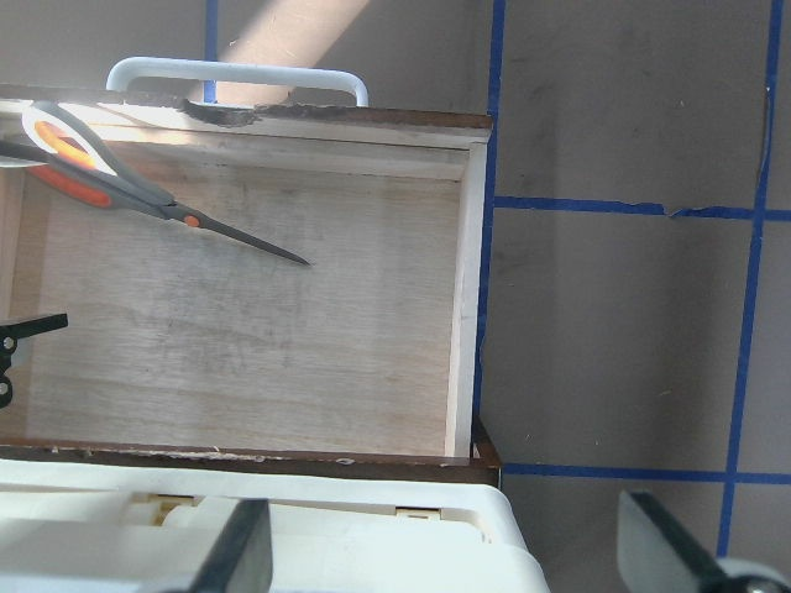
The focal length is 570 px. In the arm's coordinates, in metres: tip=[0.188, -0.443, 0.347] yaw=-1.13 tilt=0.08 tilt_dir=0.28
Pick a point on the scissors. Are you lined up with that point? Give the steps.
Scissors: at (83, 169)
Going straight down, the gripper lands at: (415, 375)
Gap right in the picture ≈ -0.202 m
Gap up in the picture ≈ 0.136 m
Picture right, in the arm's axes = (cos(yaw), sin(yaw)) = (cos(-1.13), sin(-1.13)) = (0.427, -0.904)
Picture up, in the arm's axes = (-sin(yaw), cos(yaw)) = (0.904, 0.427)
Move = gap right × picture right + gap up × picture up = -0.202 × (0.427, -0.904) + 0.136 × (0.904, 0.427) = (0.037, 0.241) m
Goal = tip + move = (0.188, -0.443) + (0.037, 0.241) = (0.225, -0.202) m
Distance to move = √(0.037² + 0.241²) = 0.244 m
Lined up (within 0.02 m)? 0.244 ≥ 0.02, so no
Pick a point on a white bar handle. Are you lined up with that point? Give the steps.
White bar handle: at (130, 68)
Going straight down, the gripper lands at: (415, 375)
Gap right in the picture ≈ -0.175 m
Gap up in the picture ≈ 0.201 m
Picture right, in the arm's axes = (cos(yaw), sin(yaw)) = (cos(-1.13), sin(-1.13)) = (0.427, -0.904)
Picture up, in the arm's axes = (-sin(yaw), cos(yaw)) = (0.904, 0.427)
Move = gap right × picture right + gap up × picture up = -0.175 × (0.427, -0.904) + 0.201 × (0.904, 0.427) = (0.107, 0.244) m
Goal = tip + move = (0.188, -0.443) + (0.107, 0.244) = (0.295, -0.199) m
Distance to move = √(0.107² + 0.244²) = 0.266 m
Lined up (within 0.02 m)? 0.266 ≥ 0.02, so no
